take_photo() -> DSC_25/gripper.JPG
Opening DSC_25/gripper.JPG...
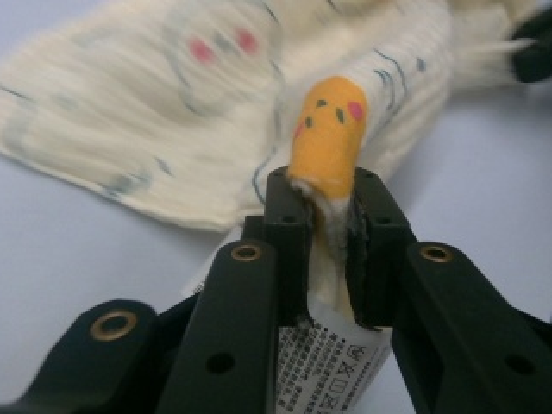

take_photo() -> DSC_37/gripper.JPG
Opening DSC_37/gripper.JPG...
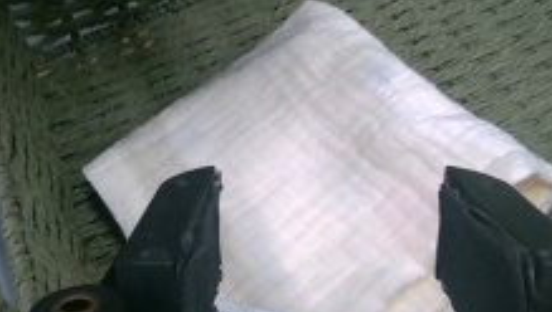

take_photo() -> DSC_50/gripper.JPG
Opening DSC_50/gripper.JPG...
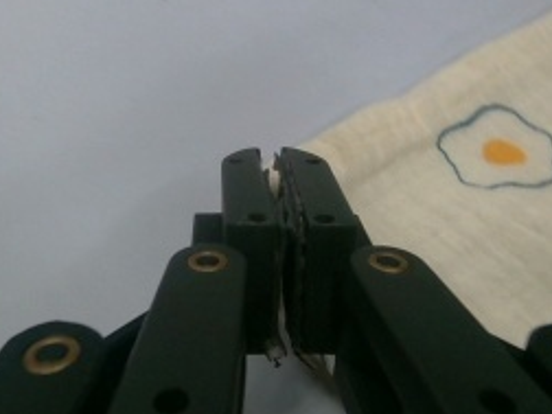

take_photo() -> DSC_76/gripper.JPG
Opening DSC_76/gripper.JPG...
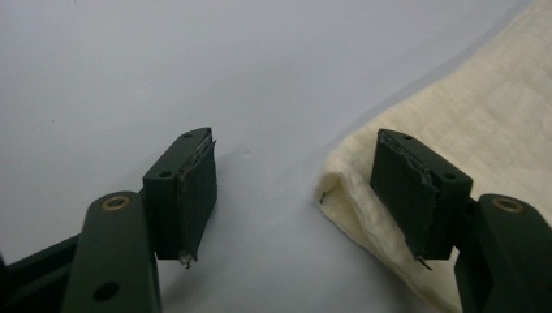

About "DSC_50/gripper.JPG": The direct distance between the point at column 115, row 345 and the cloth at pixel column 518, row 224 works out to 84 mm.
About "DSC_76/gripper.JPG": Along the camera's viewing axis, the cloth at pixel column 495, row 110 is 113 mm out.
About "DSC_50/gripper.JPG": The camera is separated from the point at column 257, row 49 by 146 mm.
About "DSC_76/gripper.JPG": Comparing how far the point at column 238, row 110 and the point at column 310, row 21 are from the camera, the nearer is the point at column 238, row 110.
